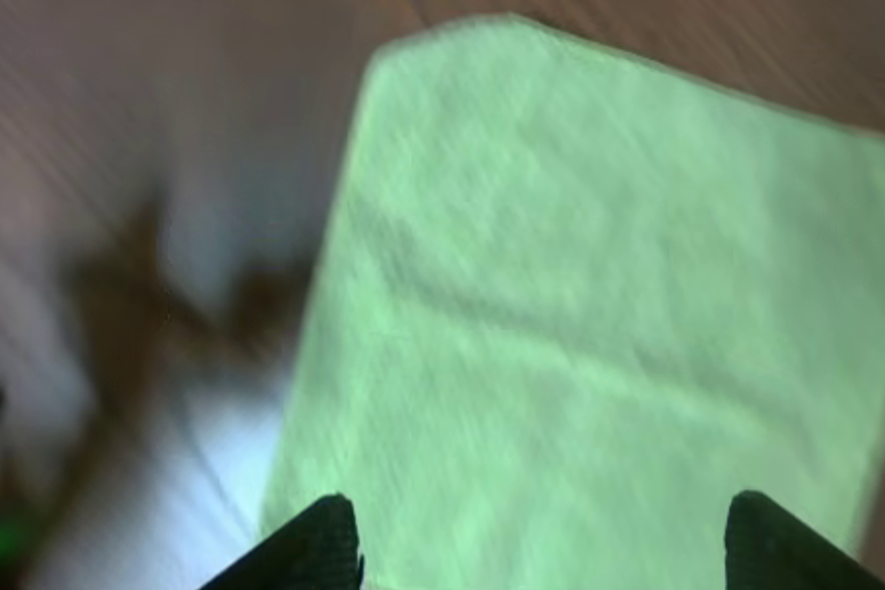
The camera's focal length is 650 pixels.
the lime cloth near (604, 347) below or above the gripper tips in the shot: Above.
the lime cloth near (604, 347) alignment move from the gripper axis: 3.5 cm to the right, 8.9 cm down.
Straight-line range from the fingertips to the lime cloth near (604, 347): 24.4 cm.
